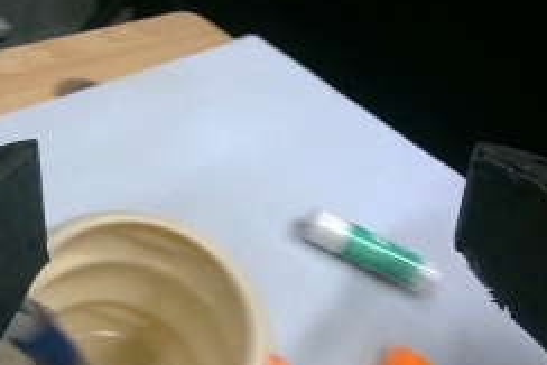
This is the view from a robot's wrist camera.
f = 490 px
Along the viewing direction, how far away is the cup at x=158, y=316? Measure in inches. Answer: 9 inches
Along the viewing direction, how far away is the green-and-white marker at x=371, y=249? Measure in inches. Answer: 14 inches
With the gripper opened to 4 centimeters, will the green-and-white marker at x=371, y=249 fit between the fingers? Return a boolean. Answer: true
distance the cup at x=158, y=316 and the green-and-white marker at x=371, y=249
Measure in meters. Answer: 0.18 meters
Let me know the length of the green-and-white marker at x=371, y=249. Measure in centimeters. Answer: 10 centimeters
